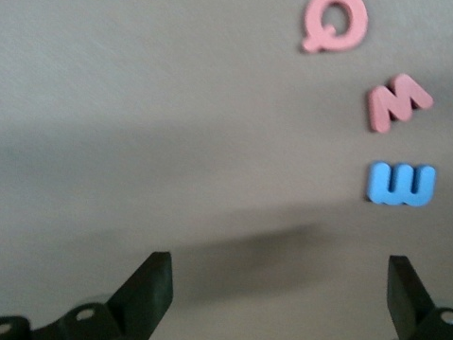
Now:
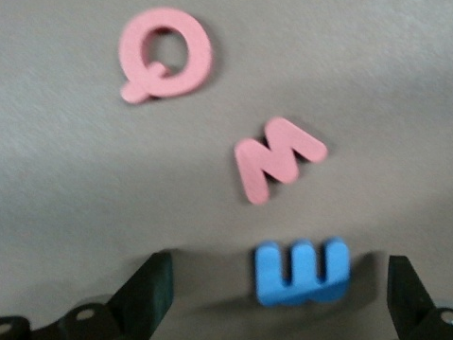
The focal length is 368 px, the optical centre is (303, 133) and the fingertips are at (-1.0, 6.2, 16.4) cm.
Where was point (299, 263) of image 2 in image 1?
[401, 177]
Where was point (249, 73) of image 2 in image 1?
[387, 40]
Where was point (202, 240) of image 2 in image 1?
[339, 153]
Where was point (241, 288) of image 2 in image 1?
[359, 189]
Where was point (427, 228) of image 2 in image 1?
out of view
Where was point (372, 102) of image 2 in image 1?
out of view
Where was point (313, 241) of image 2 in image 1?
[412, 164]
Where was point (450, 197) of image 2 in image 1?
out of view
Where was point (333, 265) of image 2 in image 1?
[423, 182]
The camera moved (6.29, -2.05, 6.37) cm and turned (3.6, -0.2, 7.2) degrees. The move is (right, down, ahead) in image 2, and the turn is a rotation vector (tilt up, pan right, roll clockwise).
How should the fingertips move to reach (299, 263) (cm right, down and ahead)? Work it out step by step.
Match in image 1: (401, 177)
Lens distortion: small
Corrected for the turn = (401, 177) rotated by (-3.6, 0.2, -7.2) degrees = (409, 188)
Disparity in x = 409 - 299 = 110 px
Pixels from centre = 409 - 303 = 106 px
Depth = (focal length · move right - pixels from centre · move ahead) / disparity = (368 · 6.29 - 106 · 6.37) / 110 = (2314.72 - 675.22) / 110 = 1639.5 / 110 = 14.9 cm
Right of the camera = (x - centre x) · depth / focal length = (299 - 303) · 14.9 / 368 = -0.2 cm
Down from the camera = (y - centre y) · depth / focal length = (263 - 133) · 14.9 / 368 = 5.3 cm
From the fingertips = (right, down, depth) - fingertips = (-0.2, 5.3, 14.9) - (-1.0, 6.2, 16.4) = (0.8, -0.9, -1.5) cm
Between the fingers? maybe
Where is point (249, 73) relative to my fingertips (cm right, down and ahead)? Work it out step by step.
Match in image 1: (387, 40)
Lens distortion: small
Corrected for the turn = (387, 40) rotated by (-3.6, 0.2, -7.2) degrees = (376, 54)
Disparity in x = 376 - 249 = 127 px
Pixels from centre = 376 - 303 = 73 px
Depth = (focal length · move right - pixels from centre · move ahead) / disparity = (368 · 6.29 - 73 · 6.37) / 127 = (2314.72 - 465.01) / 127 = 1849.71 / 127 = 14.6 cm
Right of the camera = (x - centre x) · depth / focal length = (249 - 303) · 14.6 / 368 = -2.1 cm
Down from the camera = (y - centre y) · depth / focal length = (73 - 133) · 14.6 / 368 = -2.4 cm
From the fingertips = (right, down, depth) - fingertips = (-2.1, -2.4, 14.6) - (-1.0, 6.2, 16.4) = (-1.1, -8.6, -1.8) cm
Between the fingers? no
